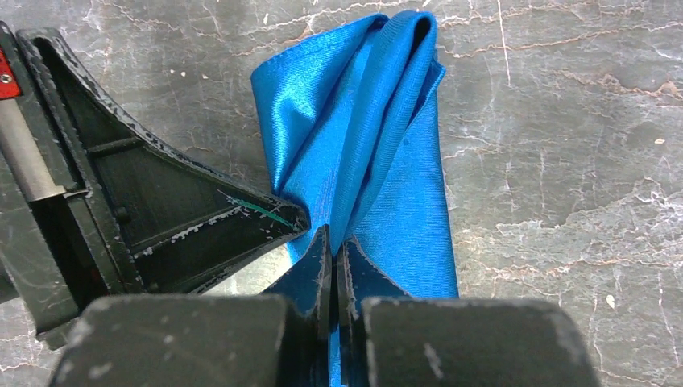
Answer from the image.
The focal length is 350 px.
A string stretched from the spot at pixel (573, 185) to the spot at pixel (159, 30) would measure 23 centimetres.
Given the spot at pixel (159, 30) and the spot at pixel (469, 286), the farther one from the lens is the spot at pixel (159, 30).
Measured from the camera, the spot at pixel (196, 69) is 19 centimetres away.
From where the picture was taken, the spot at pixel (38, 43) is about 10 centimetres away.
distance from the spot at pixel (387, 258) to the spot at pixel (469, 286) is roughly 5 centimetres
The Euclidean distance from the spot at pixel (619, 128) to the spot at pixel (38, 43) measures 22 centimetres.
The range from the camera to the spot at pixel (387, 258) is 16 centimetres.
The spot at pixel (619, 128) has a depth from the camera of 16 centimetres.
